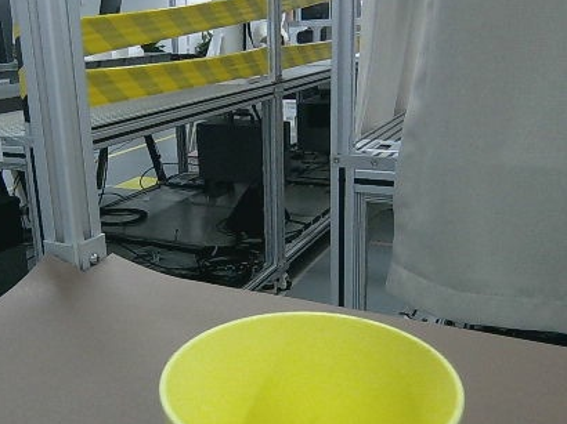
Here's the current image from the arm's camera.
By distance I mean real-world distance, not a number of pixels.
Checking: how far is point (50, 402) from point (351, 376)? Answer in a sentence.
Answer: Point (351, 376) lies at a distance from point (50, 402) of about 18.8 cm.
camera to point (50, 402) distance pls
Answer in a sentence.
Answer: In this image, the depth of point (50, 402) is roughly 31.9 cm.
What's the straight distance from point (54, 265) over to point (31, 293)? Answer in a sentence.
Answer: Taking depth into account, point (54, 265) and point (31, 293) are 2.7 cm apart.
